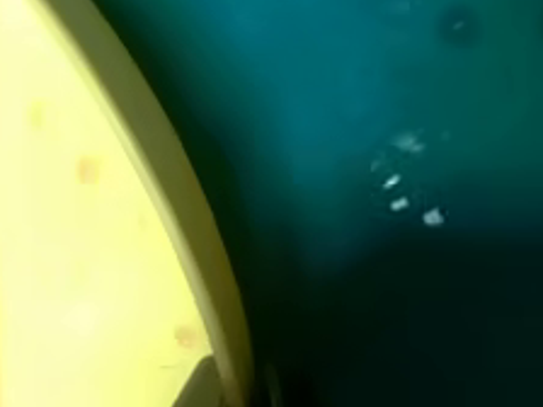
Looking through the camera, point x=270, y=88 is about 9.2 cm away.
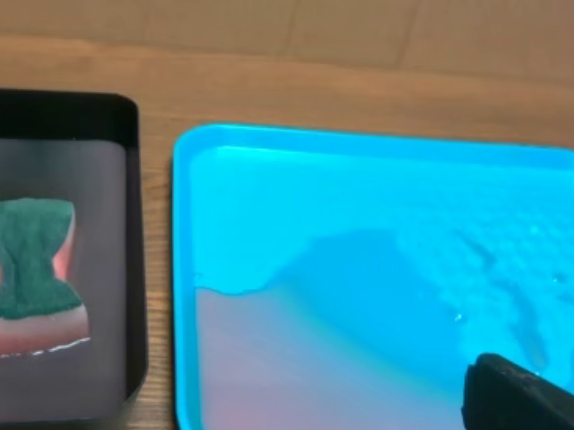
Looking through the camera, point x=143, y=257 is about 27.4 cm away.
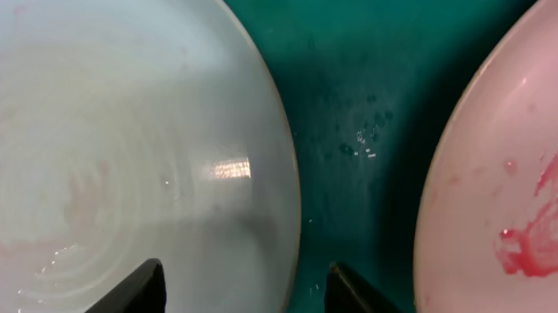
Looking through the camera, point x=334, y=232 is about 12.7 cm away.
